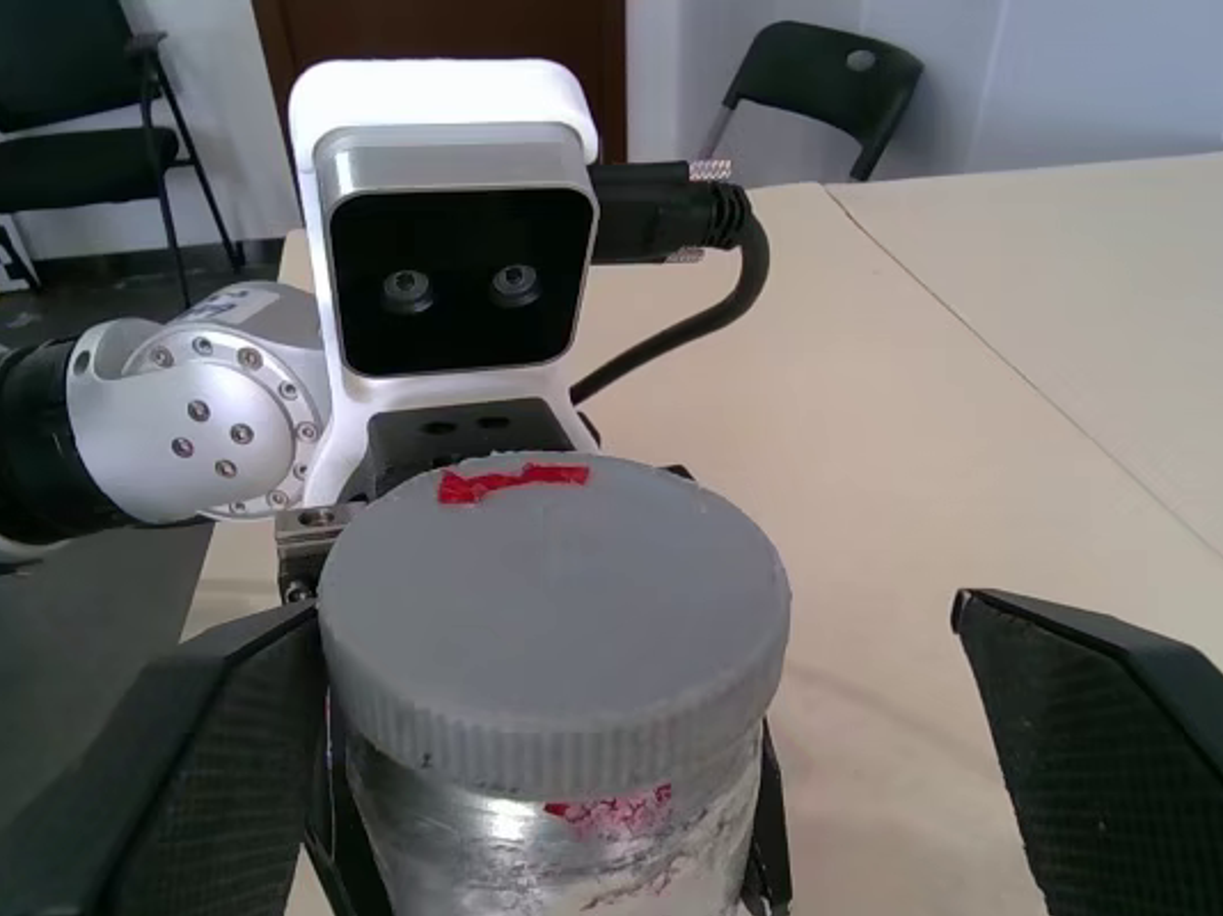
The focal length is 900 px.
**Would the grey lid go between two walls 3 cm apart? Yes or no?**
No.

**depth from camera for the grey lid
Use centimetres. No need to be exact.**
8 cm.

